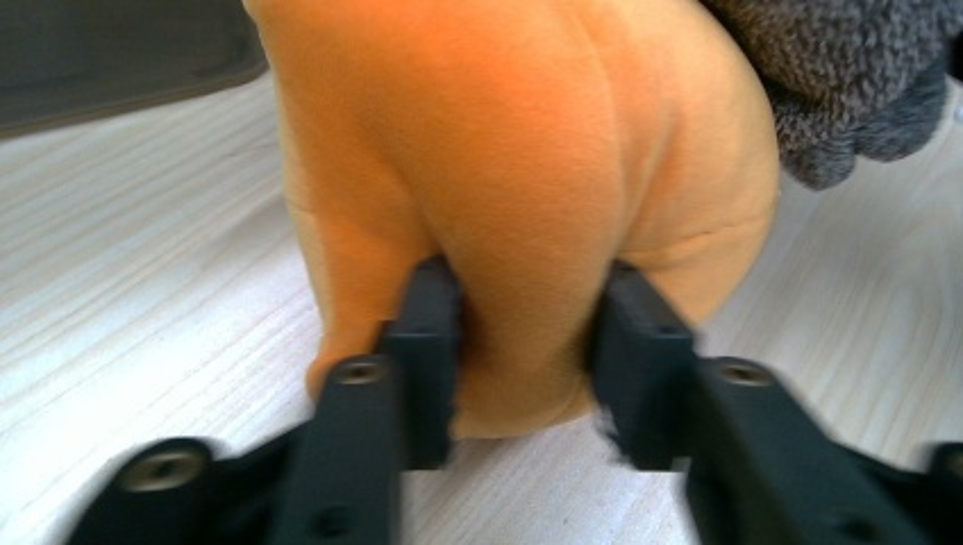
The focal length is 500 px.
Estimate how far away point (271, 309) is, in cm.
16.4
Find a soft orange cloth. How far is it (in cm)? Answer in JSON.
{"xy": [532, 137], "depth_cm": 7.4}
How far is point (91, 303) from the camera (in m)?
0.156
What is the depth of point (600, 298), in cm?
9.0
